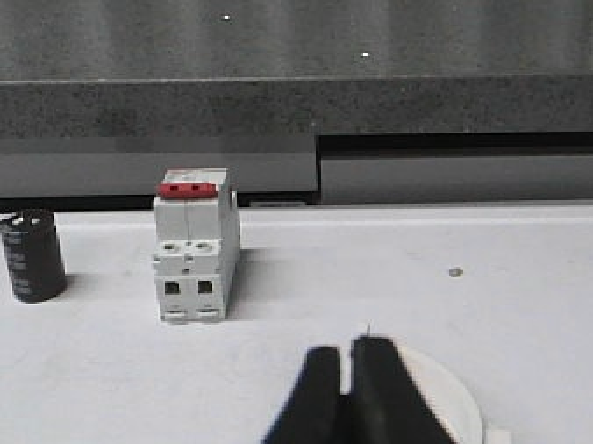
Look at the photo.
Would cropping away the left half of the photo leave the white boxy breaker in it?
a: yes
b: no
b: no
Starting above the small black cylinder at (x=28, y=237), does the gripper need to move right in the image to reach the white boxy breaker?
a: yes
b: no
a: yes
If the robot was trying to centre the small black cylinder at (x=28, y=237), did its aim overshoot to the right?
a: no
b: yes
b: yes
